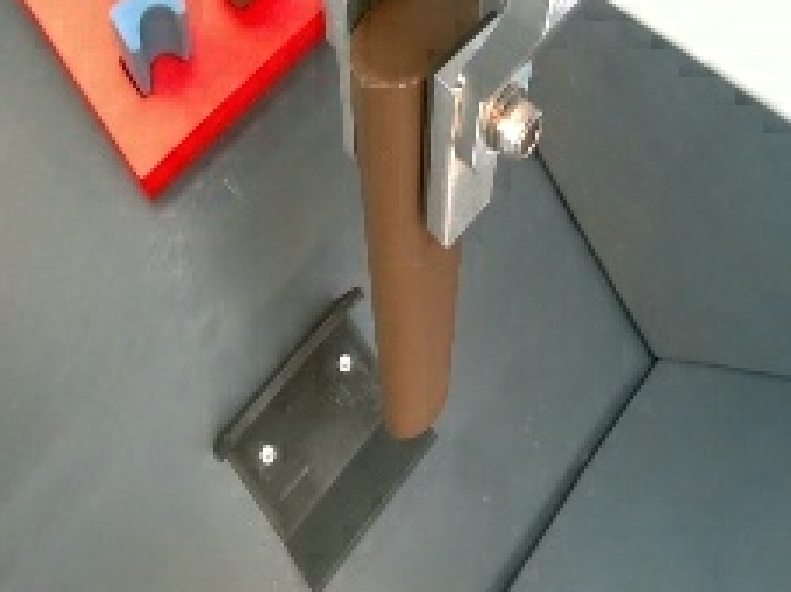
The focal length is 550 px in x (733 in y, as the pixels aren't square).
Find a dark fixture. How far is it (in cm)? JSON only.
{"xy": [316, 443], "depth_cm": 41.0}
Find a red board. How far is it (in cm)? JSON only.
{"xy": [92, 43], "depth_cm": 35.1}
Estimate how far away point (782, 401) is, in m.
0.439
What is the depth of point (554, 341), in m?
0.486
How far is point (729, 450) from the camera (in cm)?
43.3
